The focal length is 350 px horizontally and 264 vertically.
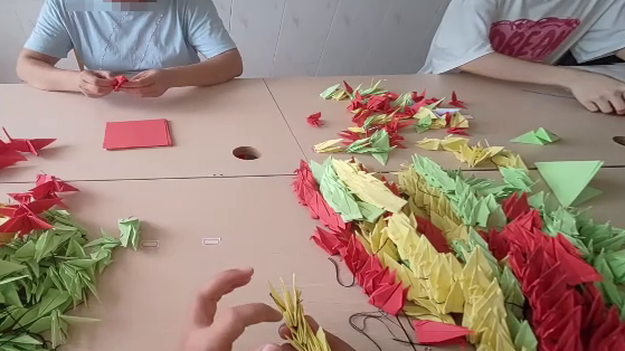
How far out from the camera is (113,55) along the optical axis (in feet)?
2.75

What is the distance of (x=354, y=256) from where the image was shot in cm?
45.2

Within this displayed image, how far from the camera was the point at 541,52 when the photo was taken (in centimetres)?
128.8

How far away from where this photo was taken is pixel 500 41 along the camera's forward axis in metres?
1.21

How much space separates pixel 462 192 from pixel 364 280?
23.9cm

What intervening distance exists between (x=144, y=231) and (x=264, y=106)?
515 millimetres

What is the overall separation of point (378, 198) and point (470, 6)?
901mm

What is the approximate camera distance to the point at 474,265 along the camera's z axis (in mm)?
443

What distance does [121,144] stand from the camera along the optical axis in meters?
0.60

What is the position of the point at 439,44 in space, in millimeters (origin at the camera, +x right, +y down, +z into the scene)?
(293, -442, 1127)

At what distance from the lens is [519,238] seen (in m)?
0.54

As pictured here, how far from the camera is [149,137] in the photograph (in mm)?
632

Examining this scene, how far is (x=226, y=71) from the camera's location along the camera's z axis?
2.974ft

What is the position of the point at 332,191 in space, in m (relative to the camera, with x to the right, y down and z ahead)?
(0.022, 0.031, 0.525)

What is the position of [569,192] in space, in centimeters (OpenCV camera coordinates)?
(37.1, 4.3, 71.4)

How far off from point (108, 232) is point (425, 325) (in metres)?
0.40
